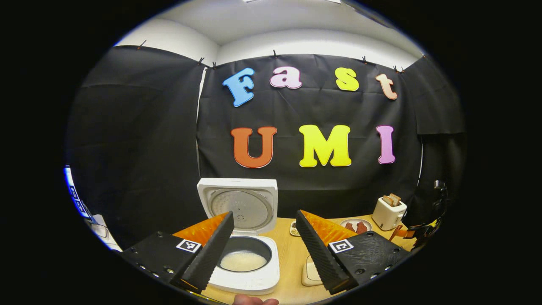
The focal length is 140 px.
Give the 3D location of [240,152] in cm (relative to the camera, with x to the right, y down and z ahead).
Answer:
(-18.8, -1.2, 85.7)

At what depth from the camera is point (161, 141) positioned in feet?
2.007

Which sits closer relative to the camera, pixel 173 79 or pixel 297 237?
pixel 297 237

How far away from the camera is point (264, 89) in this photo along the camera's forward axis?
32.86 inches

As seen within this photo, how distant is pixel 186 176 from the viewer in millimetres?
774

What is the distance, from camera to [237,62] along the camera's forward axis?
854mm

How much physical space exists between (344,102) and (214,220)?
0.936 m

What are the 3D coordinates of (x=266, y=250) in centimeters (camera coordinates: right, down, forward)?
(-0.8, 32.8, 30.3)

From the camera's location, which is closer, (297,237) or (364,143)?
(297,237)

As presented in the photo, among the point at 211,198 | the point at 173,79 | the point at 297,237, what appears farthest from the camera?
the point at 173,79

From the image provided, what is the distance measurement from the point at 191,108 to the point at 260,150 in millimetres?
620

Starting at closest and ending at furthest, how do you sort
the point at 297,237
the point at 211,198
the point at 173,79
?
1. the point at 211,198
2. the point at 297,237
3. the point at 173,79

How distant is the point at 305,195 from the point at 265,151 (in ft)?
1.295

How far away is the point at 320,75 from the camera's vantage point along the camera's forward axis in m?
0.742

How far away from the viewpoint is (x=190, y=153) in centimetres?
81.7

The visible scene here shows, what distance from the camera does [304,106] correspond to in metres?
0.793

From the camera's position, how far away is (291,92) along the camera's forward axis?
806 millimetres

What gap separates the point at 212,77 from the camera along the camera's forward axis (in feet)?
2.901

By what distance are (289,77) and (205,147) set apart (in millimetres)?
816

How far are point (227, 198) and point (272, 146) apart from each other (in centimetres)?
54.7

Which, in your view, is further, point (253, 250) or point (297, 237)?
point (297, 237)

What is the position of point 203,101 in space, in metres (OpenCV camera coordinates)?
(-0.513, -0.464, 0.886)

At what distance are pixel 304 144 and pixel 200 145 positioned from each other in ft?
2.351
